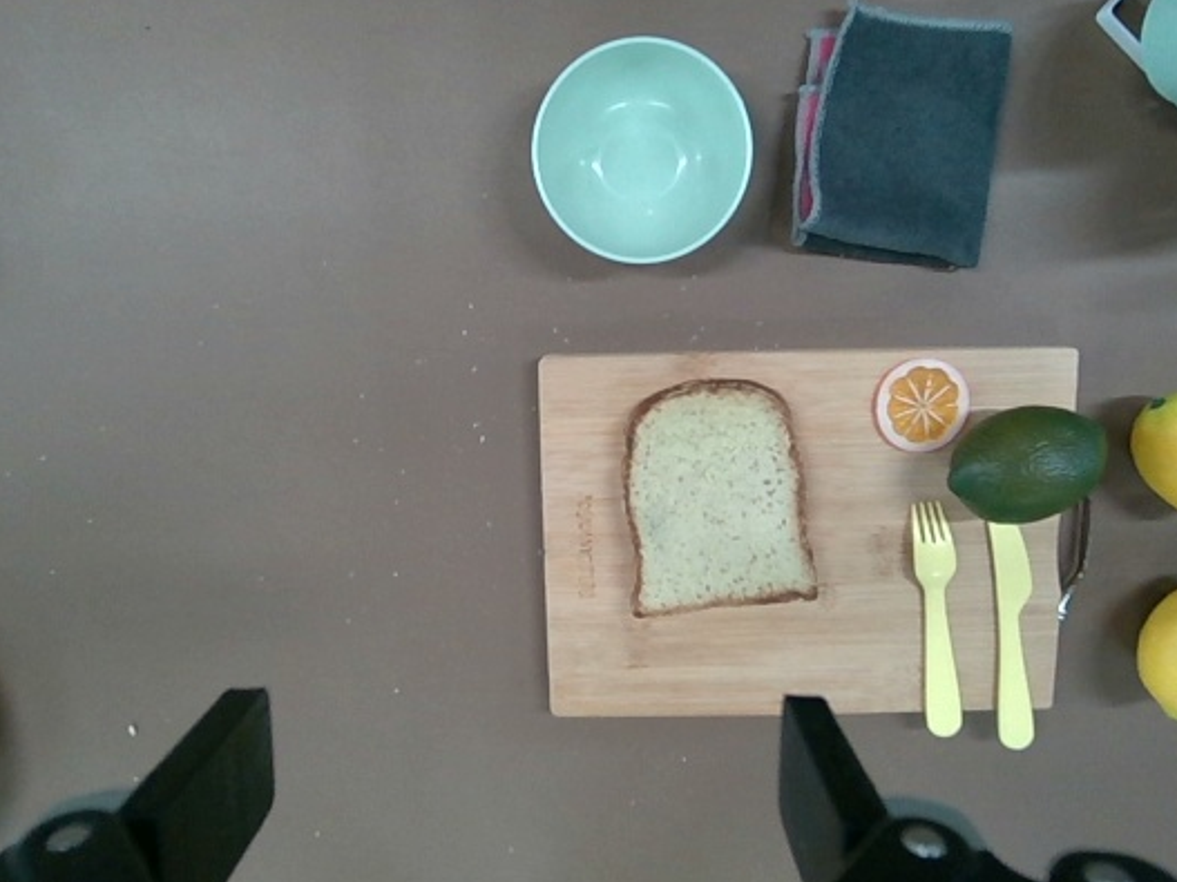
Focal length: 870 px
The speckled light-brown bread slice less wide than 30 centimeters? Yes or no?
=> Yes
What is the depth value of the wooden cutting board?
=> 55.8 centimeters
